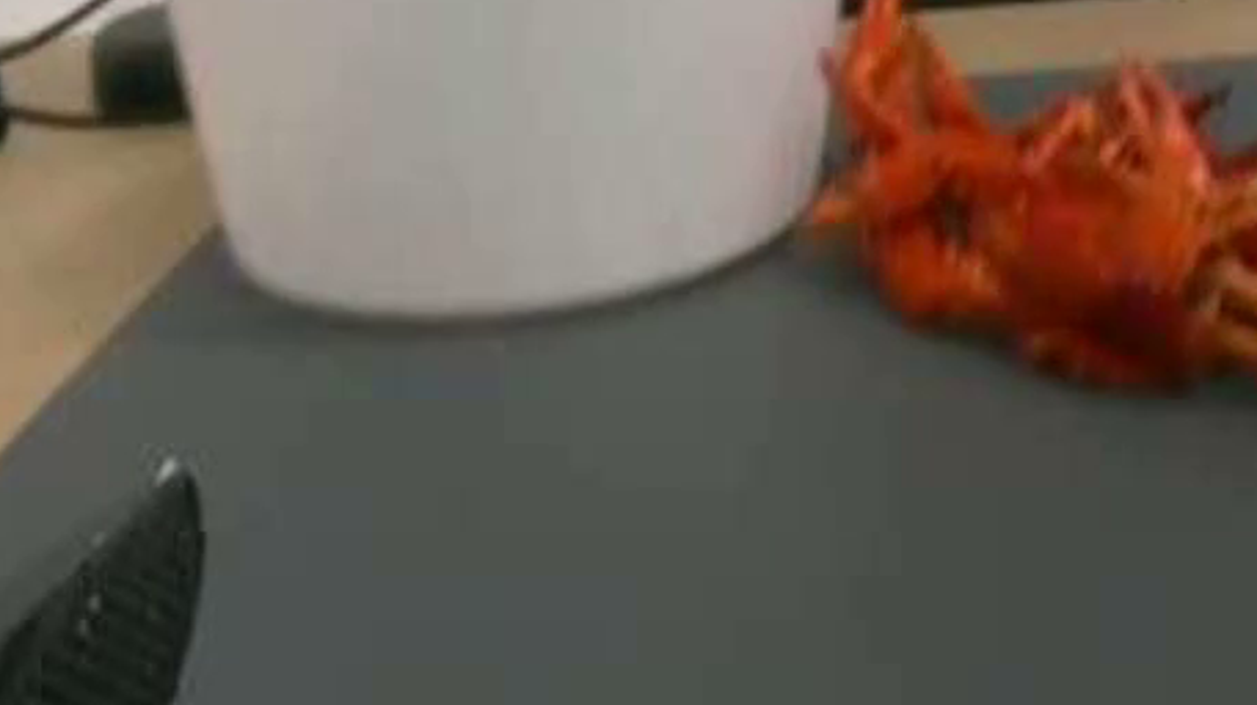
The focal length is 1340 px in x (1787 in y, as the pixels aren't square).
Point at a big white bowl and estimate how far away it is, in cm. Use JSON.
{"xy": [503, 48], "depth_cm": 32.0}
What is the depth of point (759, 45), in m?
0.348
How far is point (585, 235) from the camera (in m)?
0.343
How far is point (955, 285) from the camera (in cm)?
31.6
